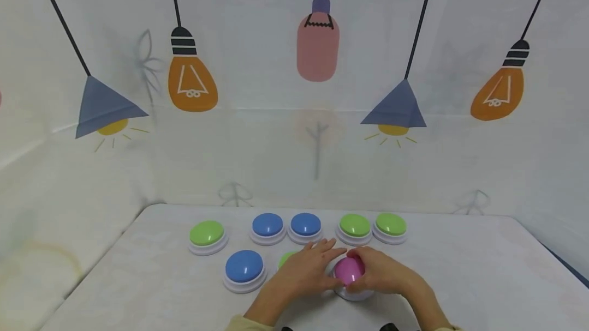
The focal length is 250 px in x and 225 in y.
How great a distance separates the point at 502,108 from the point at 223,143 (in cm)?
61.2

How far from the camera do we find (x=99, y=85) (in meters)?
0.498

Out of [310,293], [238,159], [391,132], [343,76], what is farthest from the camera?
[238,159]

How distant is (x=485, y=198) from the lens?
0.636 m

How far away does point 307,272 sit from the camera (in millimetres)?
412

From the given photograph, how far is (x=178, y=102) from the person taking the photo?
521 millimetres

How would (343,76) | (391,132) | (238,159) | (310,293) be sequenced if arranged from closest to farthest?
(310,293) < (343,76) < (391,132) < (238,159)

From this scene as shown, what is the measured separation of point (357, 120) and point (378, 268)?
12.56 inches

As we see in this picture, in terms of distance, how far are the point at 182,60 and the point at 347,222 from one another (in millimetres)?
533

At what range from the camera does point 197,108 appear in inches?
20.84

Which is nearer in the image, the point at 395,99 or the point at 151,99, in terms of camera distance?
the point at 395,99

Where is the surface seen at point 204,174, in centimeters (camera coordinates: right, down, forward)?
(-22.6, 2.6, 63.6)

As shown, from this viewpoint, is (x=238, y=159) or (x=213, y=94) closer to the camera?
(x=213, y=94)

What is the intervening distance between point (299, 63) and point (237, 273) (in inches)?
18.18

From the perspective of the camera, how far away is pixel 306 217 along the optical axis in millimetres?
625

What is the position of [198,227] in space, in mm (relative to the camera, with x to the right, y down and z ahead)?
(-216, 154, 577)

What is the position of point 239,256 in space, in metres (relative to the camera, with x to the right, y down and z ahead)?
(-0.111, 0.204, 0.515)

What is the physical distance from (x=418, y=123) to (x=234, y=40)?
41.3 cm

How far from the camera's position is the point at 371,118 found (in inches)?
20.59

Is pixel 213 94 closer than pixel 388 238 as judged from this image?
Yes

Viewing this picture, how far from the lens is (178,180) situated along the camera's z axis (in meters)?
0.654

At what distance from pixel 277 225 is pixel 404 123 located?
0.390 m

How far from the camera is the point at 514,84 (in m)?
0.479
